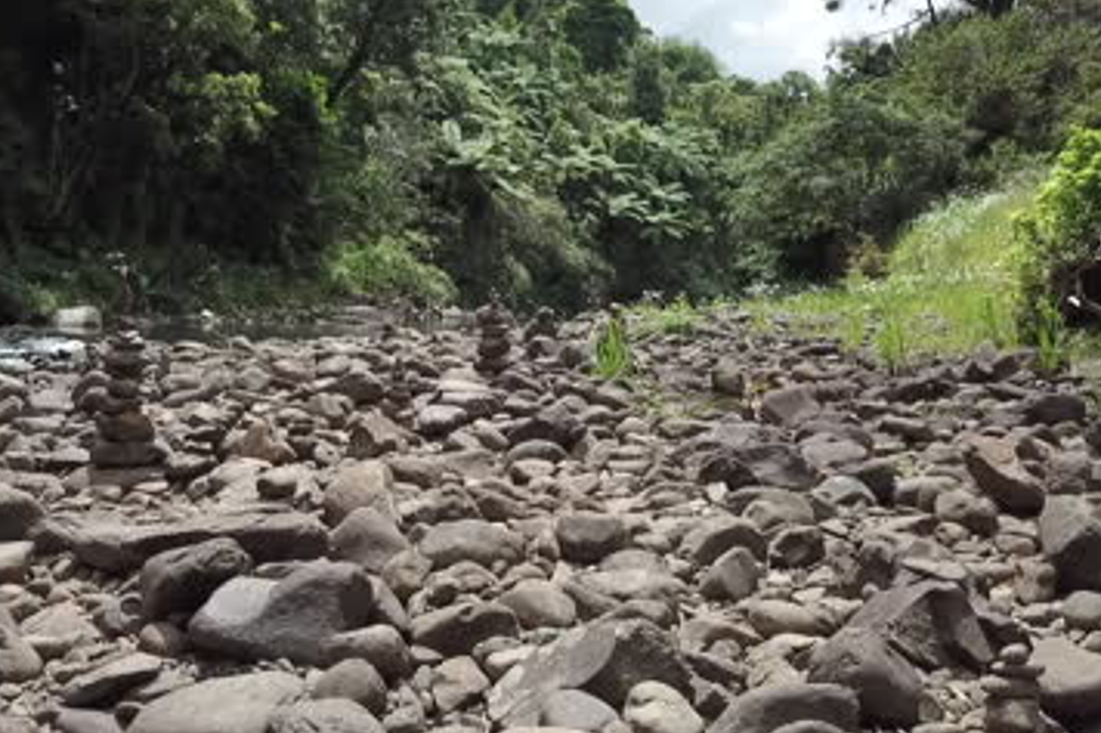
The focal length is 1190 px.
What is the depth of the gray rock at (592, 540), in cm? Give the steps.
Opposite edges: (554, 536), (631, 536)
Actual span ≈ 25.3 cm
Apparent span = 631 − 554 = 77 px
Distance = focal length × actual span / apparent span = 1190 × 25.3 / 77 = 391.0 cm
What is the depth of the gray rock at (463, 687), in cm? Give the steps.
Opposite edges: (431, 697), (485, 673)
Actual span ≈ 14.4 cm
Apparent span = √((485 − 431)² + (697 − 673)²) = 59 px
Distance = focal length × actual span / apparent span = 1190 × 14.4 / 59 = 290.4 cm
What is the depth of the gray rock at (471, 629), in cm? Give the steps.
Opposite edges: (412, 642), (514, 615)
Actual span ≈ 27.9 cm
Apparent span = √((514 − 412)² + (642 − 615)²) = 106 px
Distance = focal length × actual span / apparent span = 1190 × 27.9 / 106 = 313.2 cm
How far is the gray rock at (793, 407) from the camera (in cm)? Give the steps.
Opposite edges: (760, 414), (817, 398)
Actual span ≈ 31.2 cm
Apparent span = √((817 − 760)² + (414 − 398)²) = 59 px
Distance = focal length × actual span / apparent span = 1190 × 31.2 / 59 = 629.3 cm
